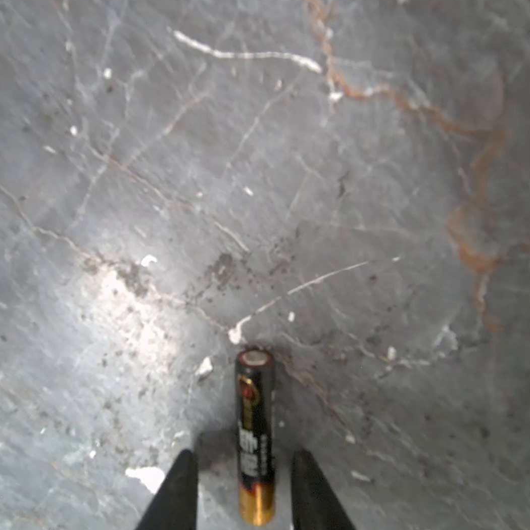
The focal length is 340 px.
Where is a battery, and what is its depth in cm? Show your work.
Location: (254, 361)
Endpoints: (255, 348), (255, 525)
Size in pixels = 525 − 348 = 177 px
True size ≈ 4.5 cm
Distance from the camera = focal length × true size / size in pixels = 340 × 4.5 / 177 = 8.6 cm
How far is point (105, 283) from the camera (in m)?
0.089
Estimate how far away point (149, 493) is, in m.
0.102
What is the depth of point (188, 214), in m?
0.083
